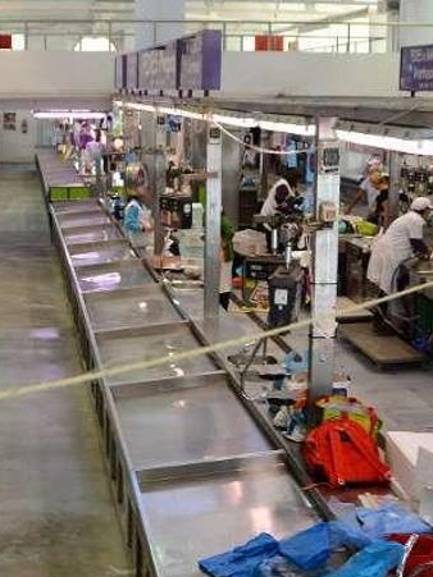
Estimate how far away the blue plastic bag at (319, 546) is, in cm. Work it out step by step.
Edge pixels: (289, 561), (358, 529)
Actual span ≈ 32.2 cm
Span in pixels = √((358 − 289)² + (561 − 529)²) = 76 px
Focal length ≈ 1120 px
Distance from the camera = focal length × actual span / span in pixels = 1120 × 32.2 / 76 = 474.5 cm
